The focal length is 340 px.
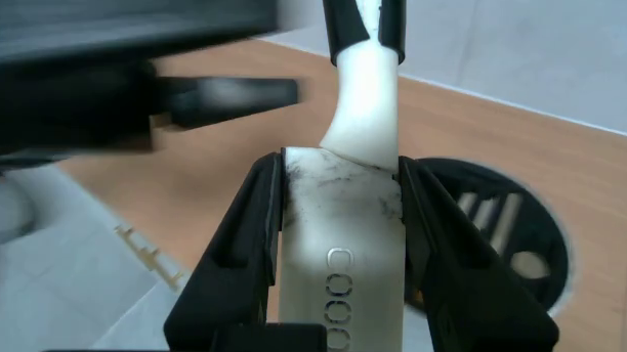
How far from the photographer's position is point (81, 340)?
1.089 meters

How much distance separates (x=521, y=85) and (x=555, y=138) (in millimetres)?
117

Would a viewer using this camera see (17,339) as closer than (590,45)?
No

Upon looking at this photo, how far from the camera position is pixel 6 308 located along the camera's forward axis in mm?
876

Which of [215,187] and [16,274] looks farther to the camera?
[16,274]

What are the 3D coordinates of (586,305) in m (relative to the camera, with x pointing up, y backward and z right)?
(-0.155, -0.391, 0.325)

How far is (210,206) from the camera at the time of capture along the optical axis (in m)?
0.551

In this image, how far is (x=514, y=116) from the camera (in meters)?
0.656

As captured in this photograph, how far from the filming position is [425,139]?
619 mm

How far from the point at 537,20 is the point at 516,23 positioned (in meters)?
0.030

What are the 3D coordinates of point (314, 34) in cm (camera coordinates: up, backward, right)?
(36.5, -85.4, 0.0)

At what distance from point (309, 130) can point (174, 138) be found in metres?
0.285

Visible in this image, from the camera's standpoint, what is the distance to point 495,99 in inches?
26.66

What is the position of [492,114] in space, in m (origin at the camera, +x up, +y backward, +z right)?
(0.124, -0.662, 0.357)

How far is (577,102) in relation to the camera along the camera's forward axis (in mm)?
590

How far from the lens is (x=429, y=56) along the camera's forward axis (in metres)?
0.704

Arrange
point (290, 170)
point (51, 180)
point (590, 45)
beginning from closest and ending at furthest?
point (290, 170), point (590, 45), point (51, 180)

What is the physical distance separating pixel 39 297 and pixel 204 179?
29.31 inches

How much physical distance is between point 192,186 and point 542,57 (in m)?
0.660

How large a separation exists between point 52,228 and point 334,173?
1.065m

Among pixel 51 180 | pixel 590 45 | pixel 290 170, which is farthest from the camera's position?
pixel 51 180

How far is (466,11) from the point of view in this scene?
0.605 metres

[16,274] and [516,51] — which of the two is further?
[16,274]
